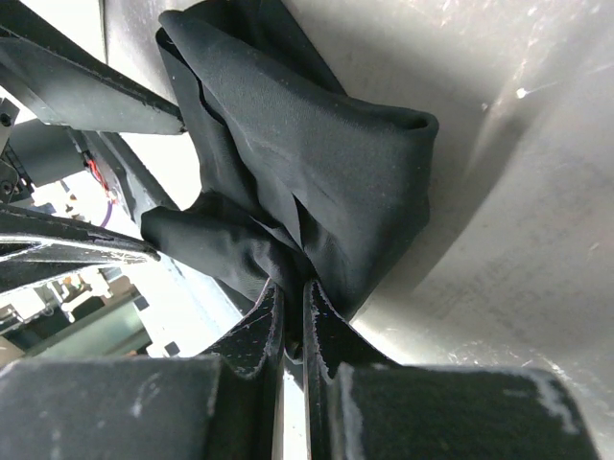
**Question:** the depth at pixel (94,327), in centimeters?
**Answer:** The camera is 377.5 cm from pixel (94,327).

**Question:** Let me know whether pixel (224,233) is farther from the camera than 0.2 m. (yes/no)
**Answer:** No

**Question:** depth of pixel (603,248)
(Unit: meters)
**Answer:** I'd estimate 0.063 m.

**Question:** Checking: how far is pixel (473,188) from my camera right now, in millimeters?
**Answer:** About 77 mm from the camera.

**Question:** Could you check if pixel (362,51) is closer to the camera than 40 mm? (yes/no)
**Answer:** No

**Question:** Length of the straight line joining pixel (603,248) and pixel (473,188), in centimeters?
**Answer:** Looks like 2.5 cm.

